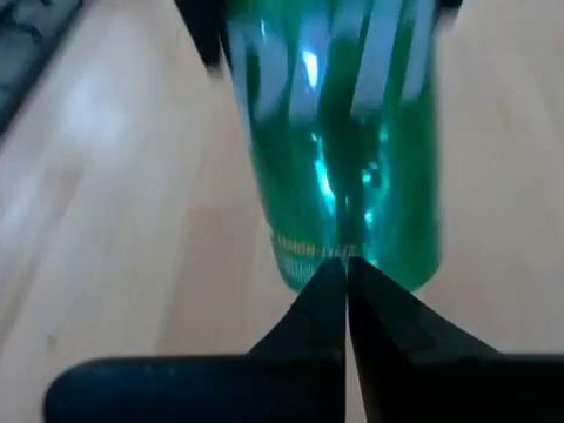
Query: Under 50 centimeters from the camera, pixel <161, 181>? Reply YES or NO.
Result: YES
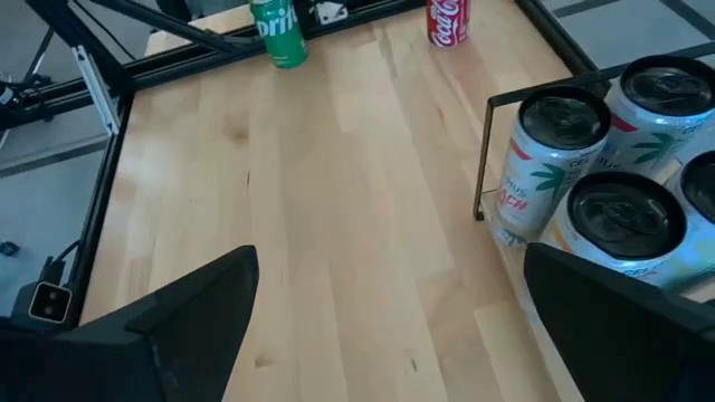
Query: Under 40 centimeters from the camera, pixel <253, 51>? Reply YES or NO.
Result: NO
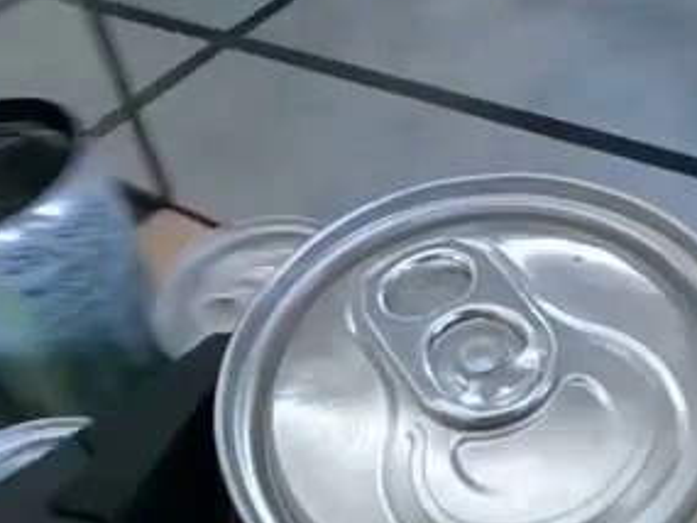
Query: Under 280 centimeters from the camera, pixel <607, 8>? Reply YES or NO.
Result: YES
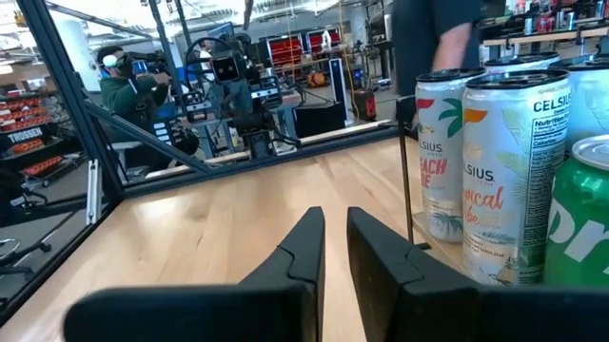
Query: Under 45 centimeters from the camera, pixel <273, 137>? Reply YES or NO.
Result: NO
